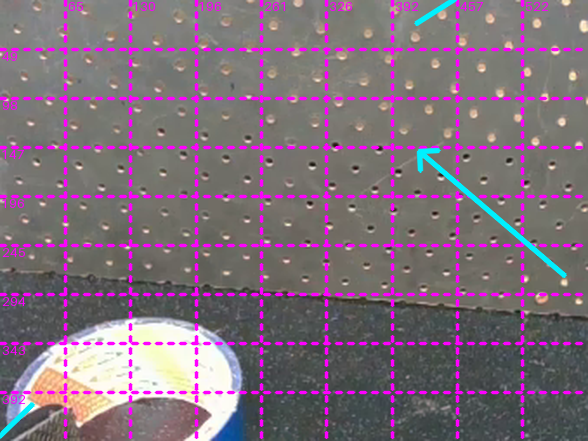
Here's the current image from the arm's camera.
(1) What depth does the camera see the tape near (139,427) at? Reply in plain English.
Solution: I'd say 288 millimeters.
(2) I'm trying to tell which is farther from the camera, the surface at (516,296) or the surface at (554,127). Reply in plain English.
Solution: I think the surface at (516,296).
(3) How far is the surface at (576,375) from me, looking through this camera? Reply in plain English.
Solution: I'd estimate 315 millimeters.
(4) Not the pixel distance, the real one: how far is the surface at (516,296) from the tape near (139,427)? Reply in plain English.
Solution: About 242 millimeters.
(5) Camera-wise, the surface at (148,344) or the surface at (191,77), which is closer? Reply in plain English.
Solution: The closer one is the surface at (148,344).
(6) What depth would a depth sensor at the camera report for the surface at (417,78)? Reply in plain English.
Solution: Close to 313 millimeters.
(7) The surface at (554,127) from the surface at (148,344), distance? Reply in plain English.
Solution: Just about 249 millimeters.
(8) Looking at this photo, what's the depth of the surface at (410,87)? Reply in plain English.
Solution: About 315 millimeters.
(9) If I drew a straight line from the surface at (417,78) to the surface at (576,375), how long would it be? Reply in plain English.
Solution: The distance is about 196 millimeters.
